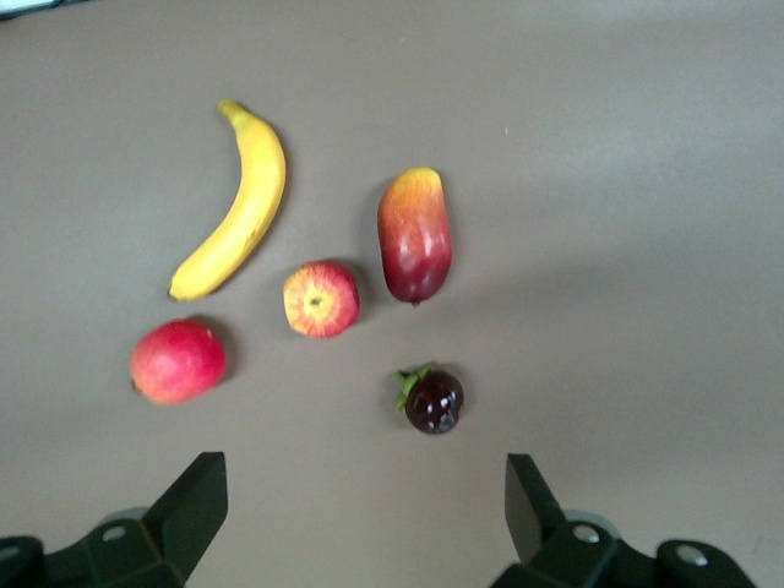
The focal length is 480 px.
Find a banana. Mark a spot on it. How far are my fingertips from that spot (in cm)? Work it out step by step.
Where the fingertips would meet: pixel (366, 478), depth ≈ 16.4 cm
Banana: pixel (239, 208), depth ≈ 42.1 cm
Forward = object depth − fingertip depth = 42.1 − 16.4 = 25.7 cm
Right of the fingertips ≈ -12.9 cm
Down from the fingertips ≈ -14.2 cm
Total distance = √(forward² + right² + down²) = √(25.7² + (-12.9)² + (-14.2)²) = 32.1 cm
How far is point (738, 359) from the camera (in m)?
0.488
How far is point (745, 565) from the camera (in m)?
0.522
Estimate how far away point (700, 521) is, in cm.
51.3
